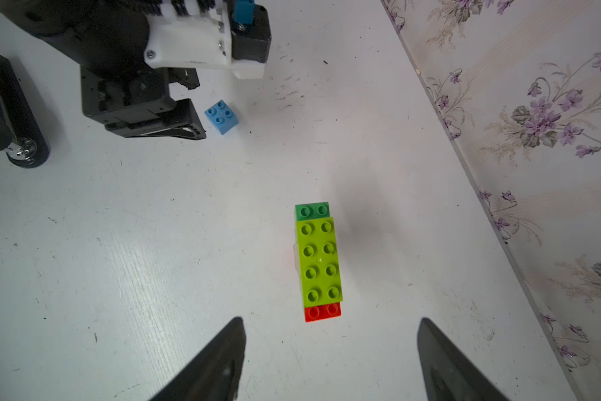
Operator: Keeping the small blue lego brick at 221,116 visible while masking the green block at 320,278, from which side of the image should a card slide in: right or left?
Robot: right
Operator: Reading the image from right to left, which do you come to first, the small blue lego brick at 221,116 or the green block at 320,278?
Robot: the green block
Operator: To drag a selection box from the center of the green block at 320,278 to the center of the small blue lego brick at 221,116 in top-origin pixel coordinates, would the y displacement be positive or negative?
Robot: negative
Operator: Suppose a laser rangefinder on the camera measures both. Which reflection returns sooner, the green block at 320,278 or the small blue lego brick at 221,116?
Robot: the green block
